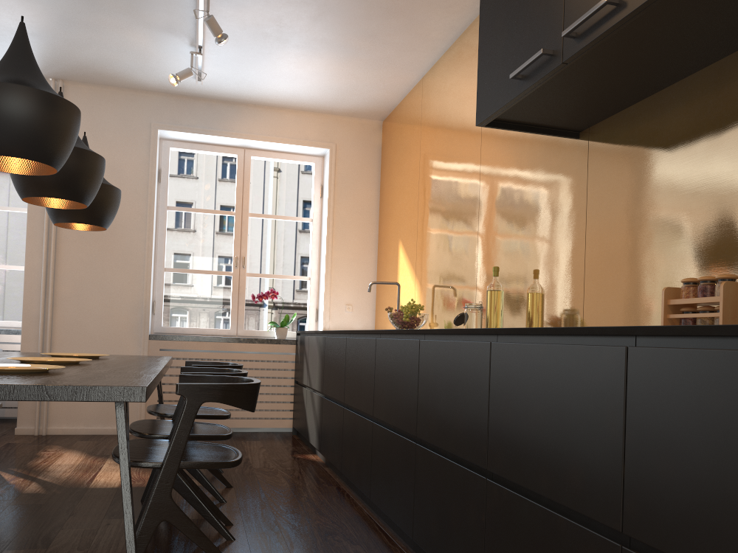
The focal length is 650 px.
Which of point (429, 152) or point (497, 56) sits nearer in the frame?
point (497, 56)

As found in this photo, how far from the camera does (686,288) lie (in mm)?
1925

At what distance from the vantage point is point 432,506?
2277 mm

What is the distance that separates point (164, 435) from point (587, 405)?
1.90 m

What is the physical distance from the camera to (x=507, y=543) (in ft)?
5.69

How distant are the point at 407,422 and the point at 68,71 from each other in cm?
408

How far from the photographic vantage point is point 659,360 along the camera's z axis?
1225 mm

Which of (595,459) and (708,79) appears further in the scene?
(708,79)

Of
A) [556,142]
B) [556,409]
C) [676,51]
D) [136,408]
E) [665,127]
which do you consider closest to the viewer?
[556,409]

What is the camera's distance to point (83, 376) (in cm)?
220

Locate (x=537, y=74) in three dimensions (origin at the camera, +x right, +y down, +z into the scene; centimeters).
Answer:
(57, -68, 225)

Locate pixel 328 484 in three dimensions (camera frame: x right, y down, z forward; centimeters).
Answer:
(-24, 119, 367)

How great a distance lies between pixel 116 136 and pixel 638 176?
14.0 ft

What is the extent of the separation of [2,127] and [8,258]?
59204mm

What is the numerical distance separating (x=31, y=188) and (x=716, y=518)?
286cm

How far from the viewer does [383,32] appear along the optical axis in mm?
4268

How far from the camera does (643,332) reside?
1275mm

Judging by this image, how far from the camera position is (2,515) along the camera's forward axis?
2.82m

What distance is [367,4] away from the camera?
12.9ft

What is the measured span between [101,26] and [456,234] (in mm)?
2649

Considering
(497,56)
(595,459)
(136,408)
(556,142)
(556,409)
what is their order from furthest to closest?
(136,408)
(556,142)
(497,56)
(556,409)
(595,459)

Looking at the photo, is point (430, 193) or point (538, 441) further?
point (430, 193)

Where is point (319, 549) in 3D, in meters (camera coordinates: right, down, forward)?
(-0.20, 1.08, 2.51)
